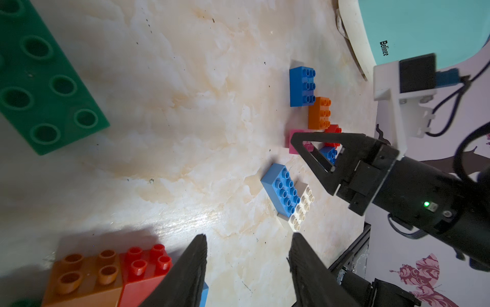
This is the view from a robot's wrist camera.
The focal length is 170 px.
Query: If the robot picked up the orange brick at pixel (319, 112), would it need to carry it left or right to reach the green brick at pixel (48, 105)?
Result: left
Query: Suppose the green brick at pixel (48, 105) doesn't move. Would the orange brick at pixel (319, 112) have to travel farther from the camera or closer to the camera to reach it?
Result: closer
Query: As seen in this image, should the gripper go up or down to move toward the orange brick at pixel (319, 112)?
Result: up
